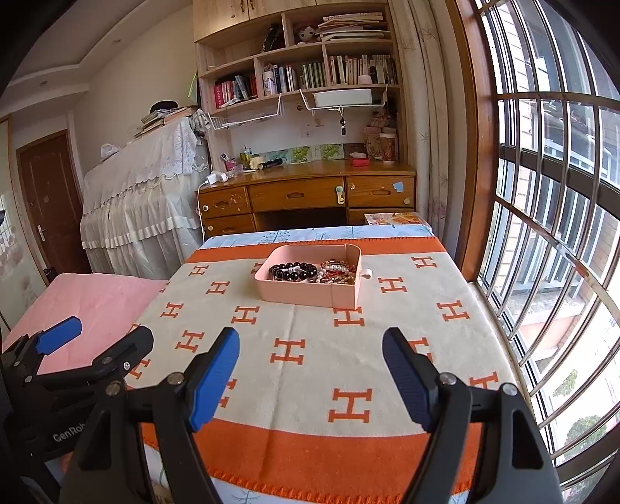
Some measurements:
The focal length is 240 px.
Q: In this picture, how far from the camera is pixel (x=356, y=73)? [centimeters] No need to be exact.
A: 101 cm
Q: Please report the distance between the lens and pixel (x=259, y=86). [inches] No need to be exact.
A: 42 in
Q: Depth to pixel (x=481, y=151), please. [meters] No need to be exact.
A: 0.61 m
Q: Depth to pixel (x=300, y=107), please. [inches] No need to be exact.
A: 52 in
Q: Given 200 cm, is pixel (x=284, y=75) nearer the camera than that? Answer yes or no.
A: yes
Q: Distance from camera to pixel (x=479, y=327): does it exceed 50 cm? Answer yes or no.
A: no
